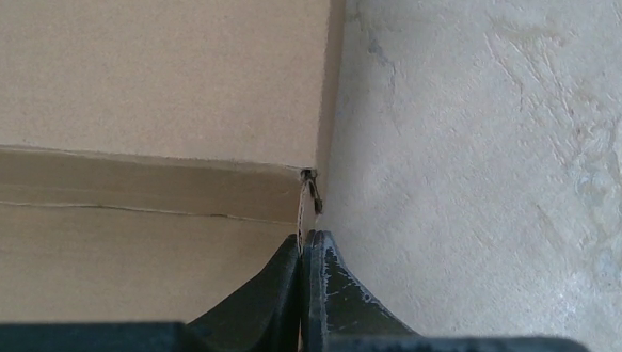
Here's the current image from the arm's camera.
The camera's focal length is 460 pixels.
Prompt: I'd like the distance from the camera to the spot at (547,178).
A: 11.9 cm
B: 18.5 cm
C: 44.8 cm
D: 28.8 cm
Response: B

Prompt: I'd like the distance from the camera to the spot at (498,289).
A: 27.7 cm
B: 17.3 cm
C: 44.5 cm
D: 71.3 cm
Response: B

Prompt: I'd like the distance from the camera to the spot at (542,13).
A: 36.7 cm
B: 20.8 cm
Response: B

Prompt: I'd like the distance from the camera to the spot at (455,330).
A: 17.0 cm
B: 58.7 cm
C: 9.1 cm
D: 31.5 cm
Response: A

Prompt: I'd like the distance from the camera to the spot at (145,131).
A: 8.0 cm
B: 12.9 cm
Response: B

